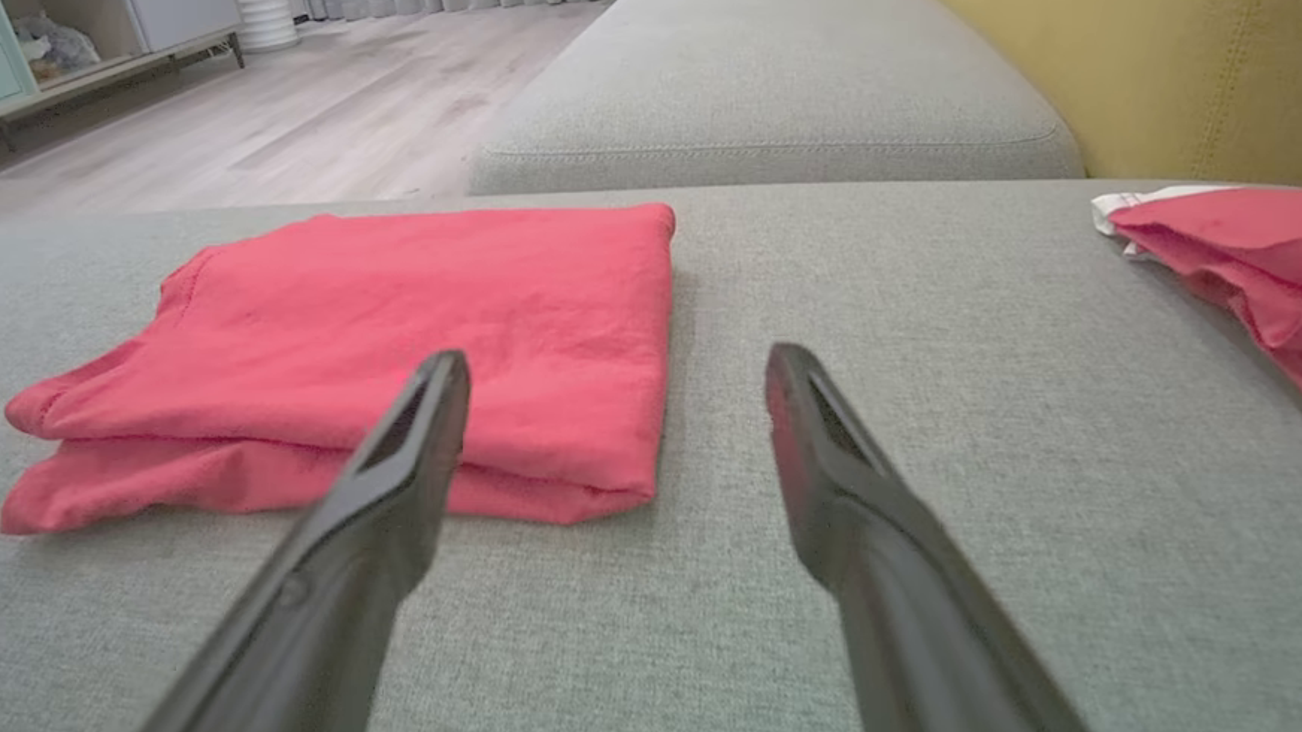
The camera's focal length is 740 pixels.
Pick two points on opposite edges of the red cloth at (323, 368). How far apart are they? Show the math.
Physical size ≈ 21.6 cm
Opposite edges: (66, 374), (665, 362)
Size in the image = √((665 − 66)² + (374 − 362)²) = 599 px
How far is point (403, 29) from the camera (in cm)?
326.1
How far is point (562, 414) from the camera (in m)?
0.224
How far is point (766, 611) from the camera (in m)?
0.189
